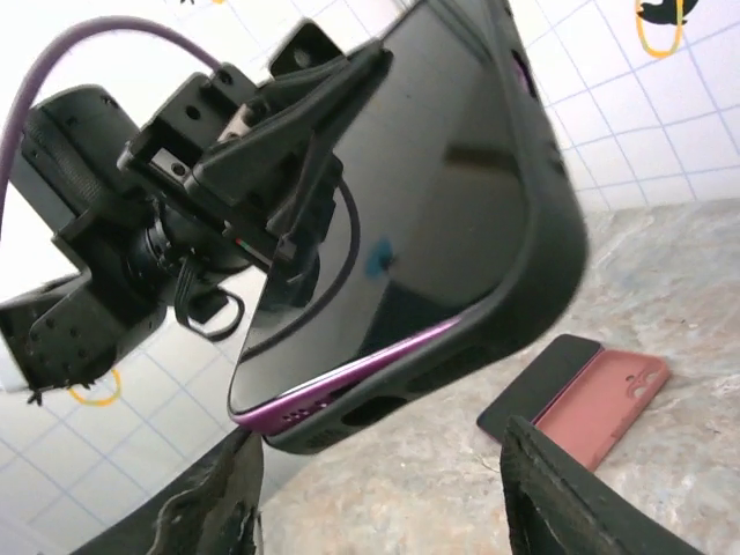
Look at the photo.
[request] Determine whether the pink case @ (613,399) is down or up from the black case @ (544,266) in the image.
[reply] down
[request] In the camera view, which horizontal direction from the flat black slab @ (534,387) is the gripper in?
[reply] left
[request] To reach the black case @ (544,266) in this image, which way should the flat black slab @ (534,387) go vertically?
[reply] up
